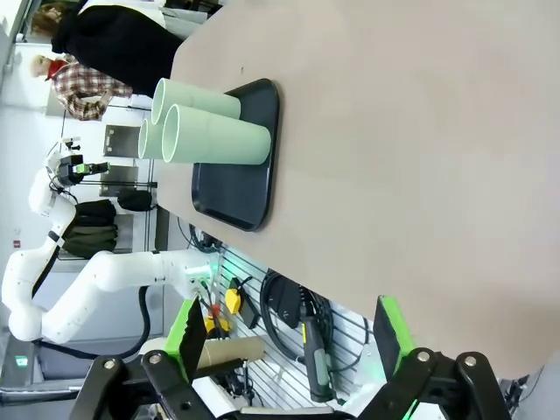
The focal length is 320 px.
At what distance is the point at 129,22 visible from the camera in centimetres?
145.6

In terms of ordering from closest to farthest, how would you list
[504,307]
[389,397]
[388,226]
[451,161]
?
[389,397] → [504,307] → [451,161] → [388,226]

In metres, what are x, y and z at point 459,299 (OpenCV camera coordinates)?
(0.167, 0.076, 0.258)

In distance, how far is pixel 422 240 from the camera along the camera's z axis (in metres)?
0.294

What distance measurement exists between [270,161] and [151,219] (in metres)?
4.174

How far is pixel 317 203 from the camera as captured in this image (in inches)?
16.50

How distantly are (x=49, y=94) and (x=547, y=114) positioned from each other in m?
4.351

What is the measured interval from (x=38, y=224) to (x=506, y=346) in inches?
180.81

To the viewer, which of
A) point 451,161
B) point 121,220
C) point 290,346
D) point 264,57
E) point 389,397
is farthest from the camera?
point 121,220

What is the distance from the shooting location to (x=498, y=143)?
22.7cm

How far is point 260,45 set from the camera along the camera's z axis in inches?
21.34

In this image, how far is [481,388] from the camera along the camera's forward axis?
2.94 inches

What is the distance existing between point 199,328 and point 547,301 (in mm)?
262

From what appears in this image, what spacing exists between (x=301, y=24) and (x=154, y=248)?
4403 mm

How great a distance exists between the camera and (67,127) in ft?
10.731

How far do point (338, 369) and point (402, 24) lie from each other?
59.0cm

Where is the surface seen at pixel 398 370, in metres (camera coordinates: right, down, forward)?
(0.038, 0.049, 0.090)

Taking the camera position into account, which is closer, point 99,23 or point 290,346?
point 290,346

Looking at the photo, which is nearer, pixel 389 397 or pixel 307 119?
pixel 389 397

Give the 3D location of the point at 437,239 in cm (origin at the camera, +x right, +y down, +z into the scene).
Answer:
(15.0, 2.0, 28.0)

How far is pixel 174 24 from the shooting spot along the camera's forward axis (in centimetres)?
165.0

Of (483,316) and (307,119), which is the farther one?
(307,119)

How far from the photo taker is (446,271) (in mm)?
270
